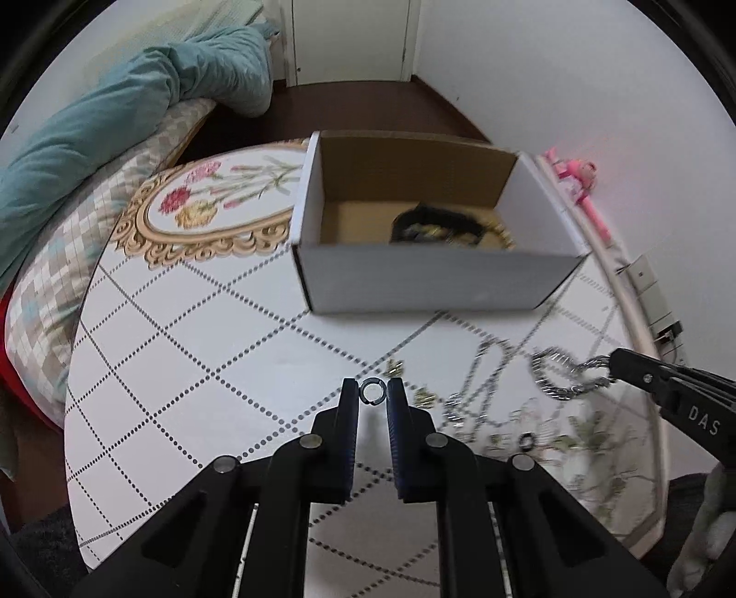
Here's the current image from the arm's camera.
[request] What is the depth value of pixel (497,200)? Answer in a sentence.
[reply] Pixel (497,200) sits 241mm from the camera.
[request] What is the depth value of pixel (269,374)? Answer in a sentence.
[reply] Pixel (269,374) sits 169mm from the camera.
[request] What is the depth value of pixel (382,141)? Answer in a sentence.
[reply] Pixel (382,141) sits 190mm from the camera.
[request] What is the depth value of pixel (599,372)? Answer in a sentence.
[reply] Pixel (599,372) sits 178mm from the camera.
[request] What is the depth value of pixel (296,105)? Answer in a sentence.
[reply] Pixel (296,105) sits 1304mm from the camera.
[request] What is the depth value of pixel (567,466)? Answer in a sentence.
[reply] Pixel (567,466) sits 143mm from the camera.
